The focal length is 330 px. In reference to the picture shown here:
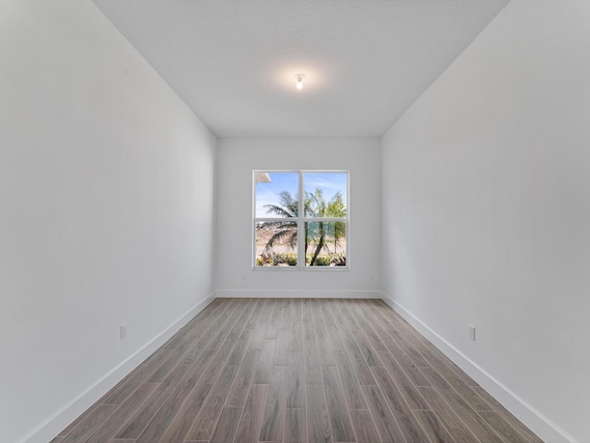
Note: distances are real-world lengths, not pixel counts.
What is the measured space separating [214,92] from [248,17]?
4.76 feet

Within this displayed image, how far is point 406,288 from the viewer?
4.21 m

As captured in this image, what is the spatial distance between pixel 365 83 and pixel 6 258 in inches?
130

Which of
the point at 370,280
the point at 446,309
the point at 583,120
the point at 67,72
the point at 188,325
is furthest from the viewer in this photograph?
the point at 370,280

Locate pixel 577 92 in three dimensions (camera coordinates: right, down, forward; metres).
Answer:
(1.44, -0.66, 1.66)

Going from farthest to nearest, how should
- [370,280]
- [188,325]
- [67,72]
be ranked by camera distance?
[370,280], [188,325], [67,72]

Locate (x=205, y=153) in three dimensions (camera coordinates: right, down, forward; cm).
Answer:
(-135, -103, 491)

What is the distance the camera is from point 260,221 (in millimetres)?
5730

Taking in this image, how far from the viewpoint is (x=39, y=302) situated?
174 cm

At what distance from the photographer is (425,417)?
2003 millimetres

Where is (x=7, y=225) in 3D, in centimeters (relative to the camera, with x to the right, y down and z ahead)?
(-137, 2, 155)

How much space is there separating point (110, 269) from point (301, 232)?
362 cm

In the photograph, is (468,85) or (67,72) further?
(468,85)

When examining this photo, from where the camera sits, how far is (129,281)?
2662 mm

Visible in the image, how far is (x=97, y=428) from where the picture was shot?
6.16 ft

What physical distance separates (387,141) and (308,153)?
1308mm

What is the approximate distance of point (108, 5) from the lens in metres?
2.24

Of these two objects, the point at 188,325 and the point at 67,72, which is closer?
the point at 67,72

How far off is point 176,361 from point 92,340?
86 cm

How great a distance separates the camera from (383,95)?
3.79 metres

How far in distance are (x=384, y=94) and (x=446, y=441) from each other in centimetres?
333

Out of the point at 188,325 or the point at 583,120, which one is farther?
the point at 188,325

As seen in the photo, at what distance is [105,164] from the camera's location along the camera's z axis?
2.35 m
